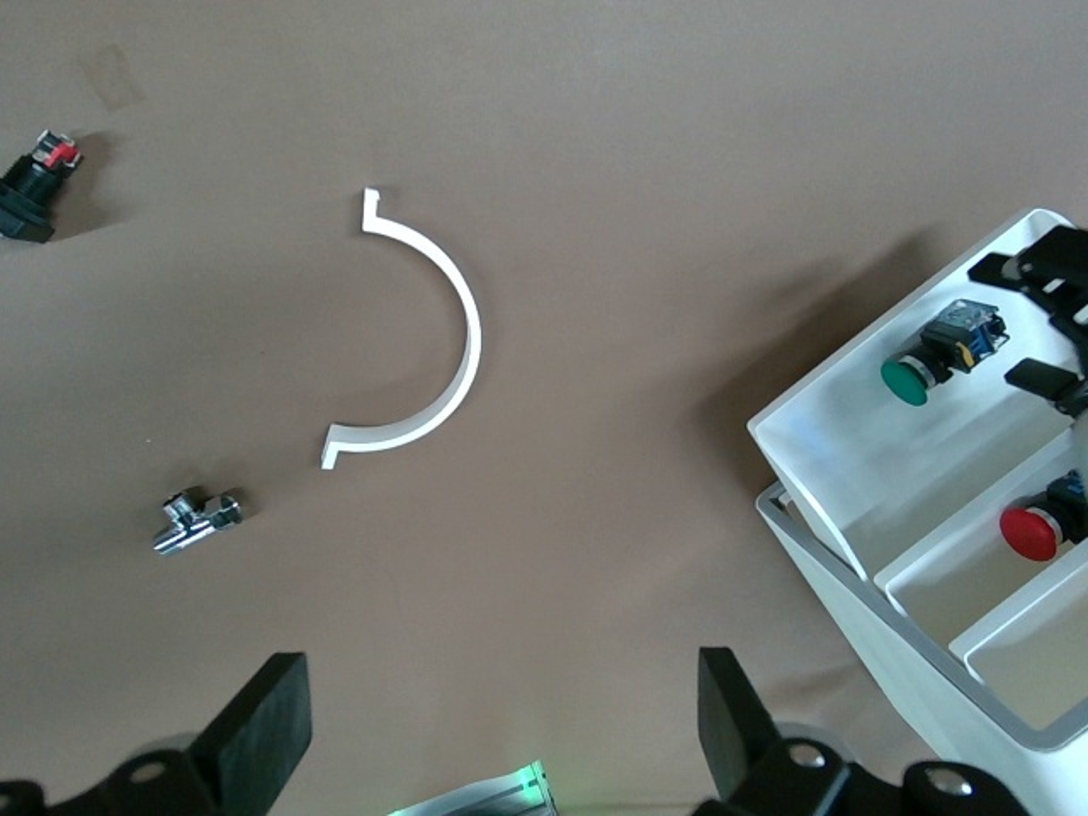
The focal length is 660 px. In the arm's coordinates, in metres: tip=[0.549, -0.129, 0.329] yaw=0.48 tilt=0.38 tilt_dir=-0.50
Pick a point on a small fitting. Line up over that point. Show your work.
Small fitting: at (196, 521)
Spot straight below the gripper: (429, 325)
Error right in the image ≈ -0.176 m
Error up in the image ≈ -0.123 m
Image right, in the arm's axes = (cos(yaw), sin(yaw)) = (cos(0.48), sin(0.48)) = (0.887, 0.462)
Image up, in the arm's axes = (-sin(yaw), cos(yaw)) = (-0.462, 0.887)
Move = error right × image right + error up × image up = -0.176 × (0.887, 0.462) + (-0.123) × (-0.462, 0.887) = (-0.099, -0.190) m
Target = tip + move = (0.549, -0.129) + (-0.099, -0.190) = (0.450, -0.319) m
Length of the move = √((-0.099)² + (-0.190)²) = 0.214 m
Lined up already (within 0.02 m)? 0.214 ≥ 0.02, so no
